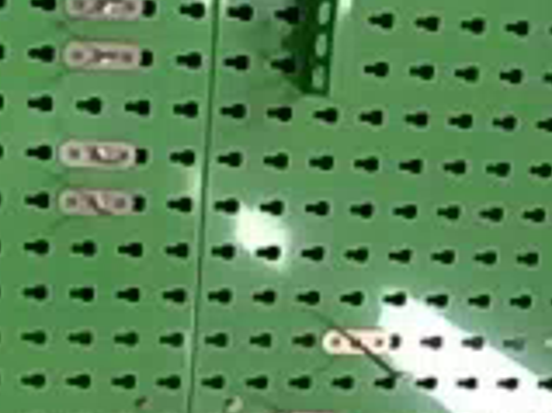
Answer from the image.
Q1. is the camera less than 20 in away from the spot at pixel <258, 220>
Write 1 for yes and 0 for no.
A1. 0

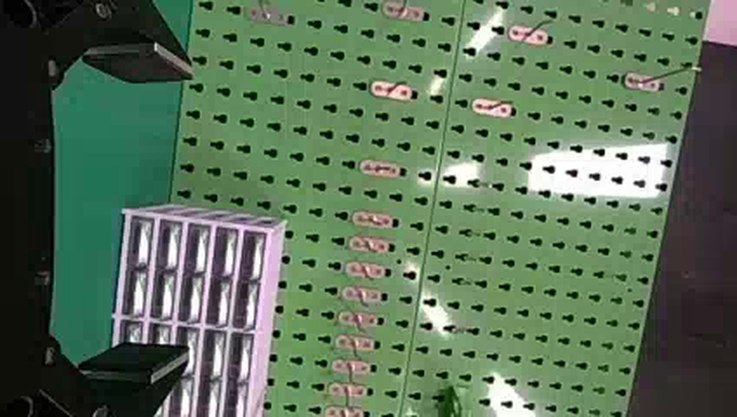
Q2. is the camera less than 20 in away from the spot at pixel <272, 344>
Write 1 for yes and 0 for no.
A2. 0

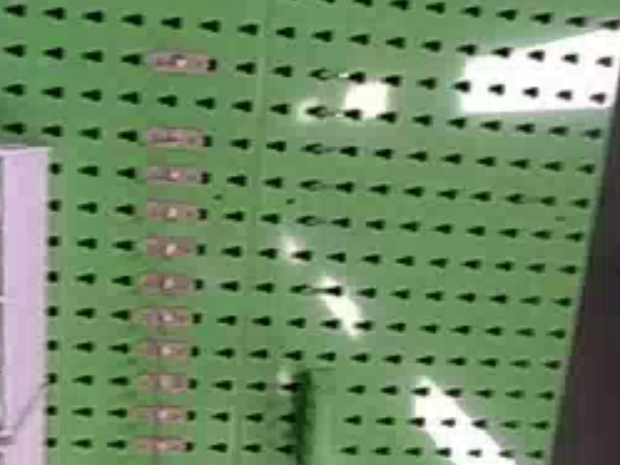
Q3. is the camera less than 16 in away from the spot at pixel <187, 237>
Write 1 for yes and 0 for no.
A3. 0

